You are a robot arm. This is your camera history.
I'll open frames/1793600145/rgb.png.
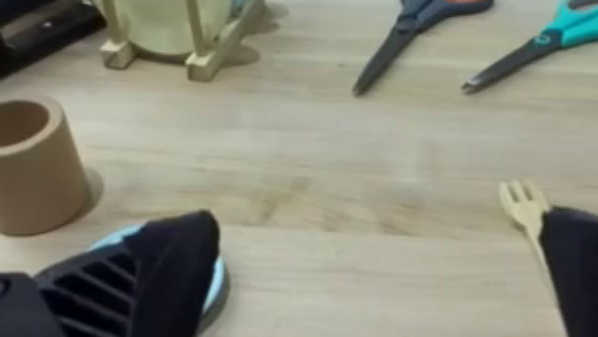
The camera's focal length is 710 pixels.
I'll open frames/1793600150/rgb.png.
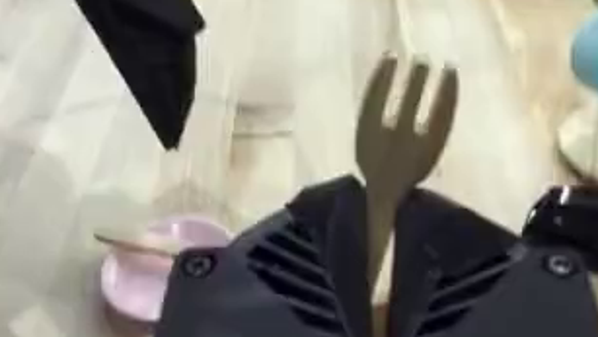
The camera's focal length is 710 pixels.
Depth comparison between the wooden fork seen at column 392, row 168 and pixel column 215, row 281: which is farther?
The wooden fork seen at column 392, row 168
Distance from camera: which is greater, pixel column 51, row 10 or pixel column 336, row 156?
Pixel column 51, row 10
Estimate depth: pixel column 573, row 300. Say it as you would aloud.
One hundred twenty-eight millimetres
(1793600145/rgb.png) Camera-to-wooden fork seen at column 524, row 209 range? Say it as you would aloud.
Four hundred two millimetres
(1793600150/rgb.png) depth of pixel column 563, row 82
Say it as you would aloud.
Five hundred sixty millimetres
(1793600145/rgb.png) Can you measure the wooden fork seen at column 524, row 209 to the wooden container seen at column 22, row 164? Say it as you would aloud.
Two hundred seventy-six millimetres
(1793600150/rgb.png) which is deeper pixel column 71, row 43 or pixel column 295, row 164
Pixel column 71, row 43
